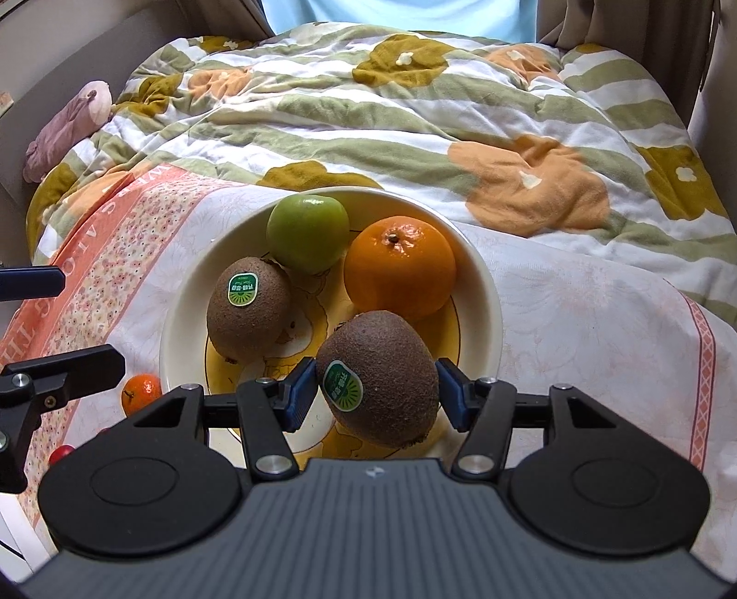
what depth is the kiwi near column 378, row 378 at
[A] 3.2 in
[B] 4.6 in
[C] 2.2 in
B

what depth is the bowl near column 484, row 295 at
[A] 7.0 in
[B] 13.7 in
A

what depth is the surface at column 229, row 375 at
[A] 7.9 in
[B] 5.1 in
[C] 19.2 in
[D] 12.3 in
A

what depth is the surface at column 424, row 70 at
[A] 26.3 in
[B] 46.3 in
A

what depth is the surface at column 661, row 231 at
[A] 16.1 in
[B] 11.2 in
A

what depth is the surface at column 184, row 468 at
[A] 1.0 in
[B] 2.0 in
B

